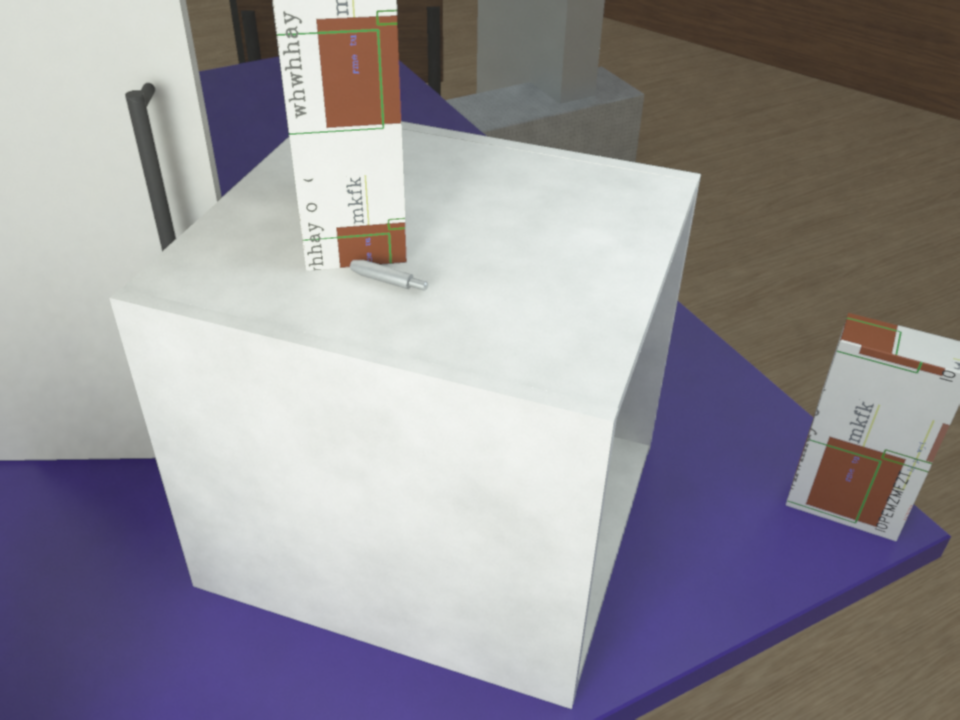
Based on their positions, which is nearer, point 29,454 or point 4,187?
point 4,187

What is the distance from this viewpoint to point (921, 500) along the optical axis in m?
2.039

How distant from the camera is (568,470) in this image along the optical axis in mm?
500

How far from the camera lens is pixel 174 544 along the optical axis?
0.742 m

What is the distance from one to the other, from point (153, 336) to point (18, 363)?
0.255 meters

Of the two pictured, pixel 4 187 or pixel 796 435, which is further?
pixel 796 435

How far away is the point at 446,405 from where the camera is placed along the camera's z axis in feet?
1.644

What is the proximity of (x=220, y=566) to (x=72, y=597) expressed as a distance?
0.121 m

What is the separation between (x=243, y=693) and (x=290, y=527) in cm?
12.5

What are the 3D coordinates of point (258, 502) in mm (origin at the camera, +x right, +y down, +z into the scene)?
(-144, 92, 615)

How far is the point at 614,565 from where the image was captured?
0.732 m

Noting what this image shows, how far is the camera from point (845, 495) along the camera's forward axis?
749 millimetres

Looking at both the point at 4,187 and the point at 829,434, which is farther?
the point at 829,434

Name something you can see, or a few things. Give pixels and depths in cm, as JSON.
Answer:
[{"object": "plug", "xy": [387, 275], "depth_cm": 54.9}]

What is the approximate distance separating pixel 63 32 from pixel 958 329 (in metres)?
2.454

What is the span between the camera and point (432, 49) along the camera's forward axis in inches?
79.56

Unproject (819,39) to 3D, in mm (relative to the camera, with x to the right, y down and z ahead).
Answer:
(1302, -1229, 3638)

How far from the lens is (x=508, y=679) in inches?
25.36
